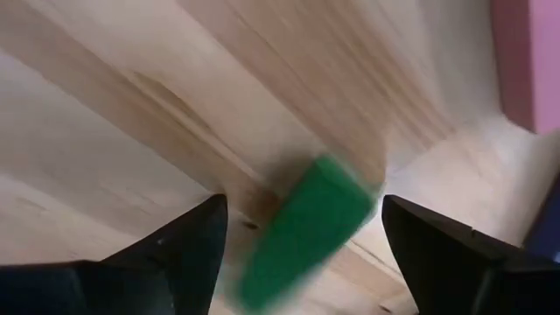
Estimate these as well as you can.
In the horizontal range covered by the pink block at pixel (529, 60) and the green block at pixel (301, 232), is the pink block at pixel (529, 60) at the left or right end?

right

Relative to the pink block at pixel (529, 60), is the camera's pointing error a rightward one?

no

